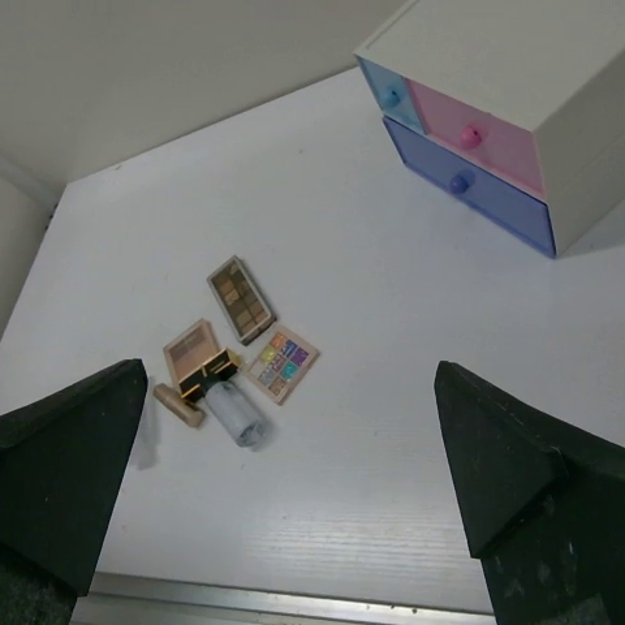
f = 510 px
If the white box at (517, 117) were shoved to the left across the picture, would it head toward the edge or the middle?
The middle.

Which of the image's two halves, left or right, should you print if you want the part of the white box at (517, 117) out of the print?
Left.

